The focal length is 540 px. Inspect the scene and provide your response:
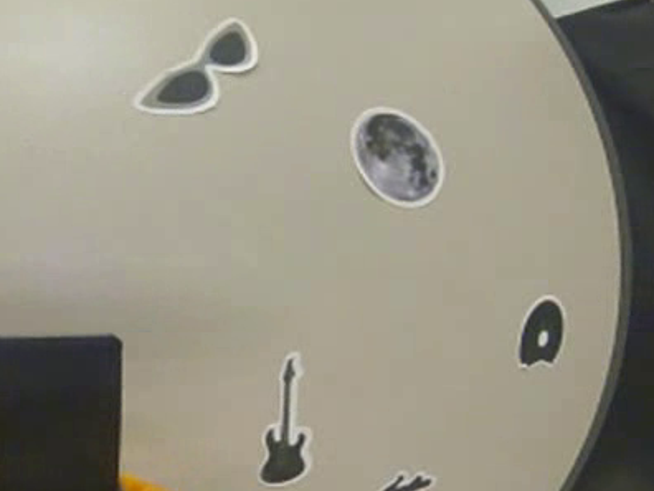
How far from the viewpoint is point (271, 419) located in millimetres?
173

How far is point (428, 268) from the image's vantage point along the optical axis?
21.7 cm

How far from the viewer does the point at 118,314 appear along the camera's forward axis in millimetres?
145

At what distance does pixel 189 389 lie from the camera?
157mm

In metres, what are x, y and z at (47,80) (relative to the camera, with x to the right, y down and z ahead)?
(-0.082, -0.062, 0.141)

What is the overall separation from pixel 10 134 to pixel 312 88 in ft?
0.37

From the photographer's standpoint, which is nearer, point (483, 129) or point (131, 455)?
point (131, 455)

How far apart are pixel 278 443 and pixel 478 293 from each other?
116mm

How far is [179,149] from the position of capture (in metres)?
0.16

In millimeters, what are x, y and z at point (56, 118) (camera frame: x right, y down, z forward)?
(-79, -46, 141)

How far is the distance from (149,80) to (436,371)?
16.8cm

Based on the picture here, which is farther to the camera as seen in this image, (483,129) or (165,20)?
(483,129)

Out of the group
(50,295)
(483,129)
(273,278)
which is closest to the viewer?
(50,295)

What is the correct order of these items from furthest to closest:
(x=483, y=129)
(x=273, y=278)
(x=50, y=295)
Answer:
(x=483, y=129), (x=273, y=278), (x=50, y=295)

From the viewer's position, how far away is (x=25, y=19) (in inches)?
5.49

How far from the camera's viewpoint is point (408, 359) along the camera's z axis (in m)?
0.21

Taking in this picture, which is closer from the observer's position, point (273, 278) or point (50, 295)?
point (50, 295)

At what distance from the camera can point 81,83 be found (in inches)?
5.82

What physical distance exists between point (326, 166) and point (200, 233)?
0.06 meters

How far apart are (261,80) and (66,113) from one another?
7.3 centimetres

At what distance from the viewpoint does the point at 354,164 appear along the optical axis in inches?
7.91

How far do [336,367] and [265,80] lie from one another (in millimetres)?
118

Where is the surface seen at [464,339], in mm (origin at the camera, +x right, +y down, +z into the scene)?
(65, 43, 228)
